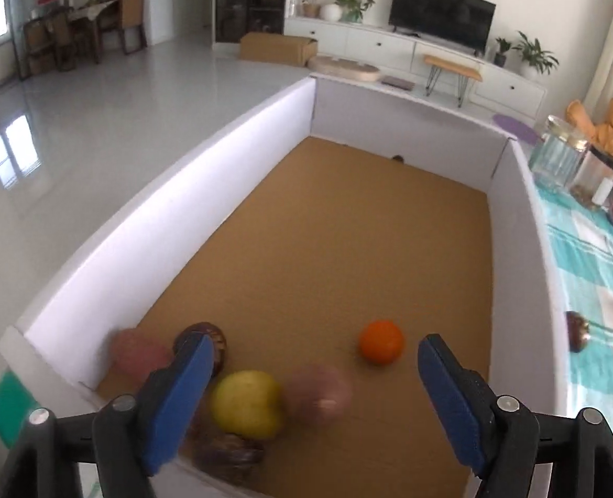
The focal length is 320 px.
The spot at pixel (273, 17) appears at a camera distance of 244 centimetres.
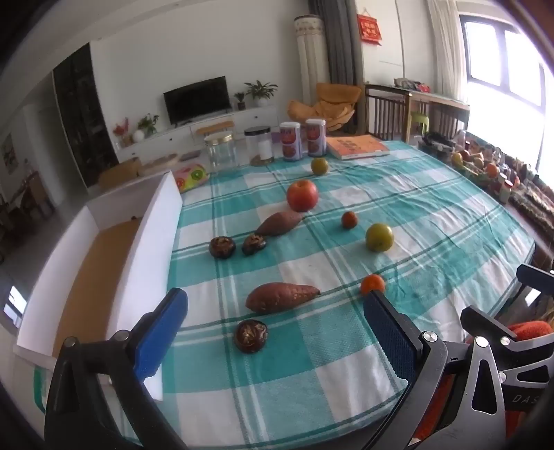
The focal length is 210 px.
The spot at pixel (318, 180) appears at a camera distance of 54 centimetres.
